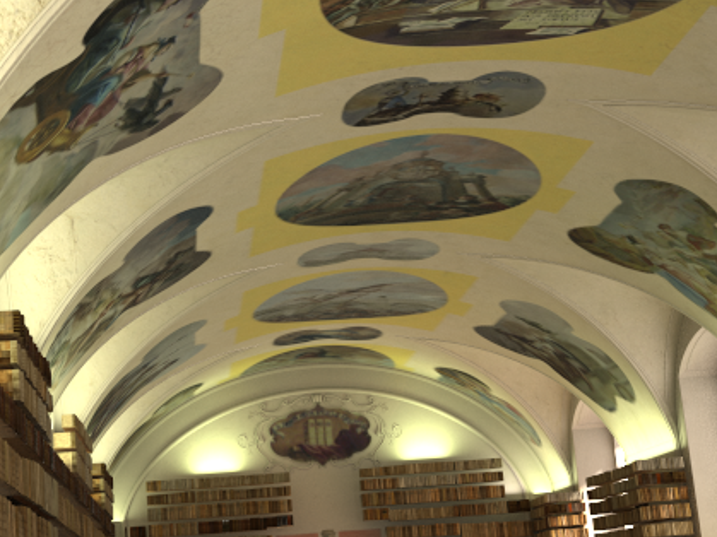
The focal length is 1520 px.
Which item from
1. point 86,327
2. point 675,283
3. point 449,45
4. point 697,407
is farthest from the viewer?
point 697,407

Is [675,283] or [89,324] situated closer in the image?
[89,324]

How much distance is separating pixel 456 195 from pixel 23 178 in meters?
10.1

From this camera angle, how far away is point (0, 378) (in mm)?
14992

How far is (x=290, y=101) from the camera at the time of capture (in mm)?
17113

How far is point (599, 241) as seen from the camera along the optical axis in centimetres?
2351

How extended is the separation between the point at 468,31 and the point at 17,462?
6488 mm

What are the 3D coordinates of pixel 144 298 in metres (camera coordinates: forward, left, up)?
(22.87, 3.25, -0.46)

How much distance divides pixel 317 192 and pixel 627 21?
671 centimetres

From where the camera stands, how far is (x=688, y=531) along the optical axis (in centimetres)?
2732

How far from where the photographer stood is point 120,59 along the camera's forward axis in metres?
13.1

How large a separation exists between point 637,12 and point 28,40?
7.00m

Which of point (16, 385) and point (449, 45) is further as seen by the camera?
point (449, 45)

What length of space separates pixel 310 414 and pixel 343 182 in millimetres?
16458

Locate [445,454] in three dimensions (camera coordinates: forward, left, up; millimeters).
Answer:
(37203, -2084, -4487)

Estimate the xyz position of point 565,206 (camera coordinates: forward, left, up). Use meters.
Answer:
(22.42, -3.00, 0.92)

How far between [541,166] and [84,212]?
6.42 metres

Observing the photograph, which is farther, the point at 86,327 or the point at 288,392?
the point at 288,392

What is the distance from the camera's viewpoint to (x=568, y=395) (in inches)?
1391

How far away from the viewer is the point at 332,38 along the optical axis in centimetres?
1554

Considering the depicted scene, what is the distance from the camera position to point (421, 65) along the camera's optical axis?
17069 millimetres

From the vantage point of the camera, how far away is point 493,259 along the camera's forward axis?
2610cm

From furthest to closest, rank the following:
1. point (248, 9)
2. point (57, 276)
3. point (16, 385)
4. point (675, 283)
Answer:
1. point (675, 283)
2. point (57, 276)
3. point (16, 385)
4. point (248, 9)
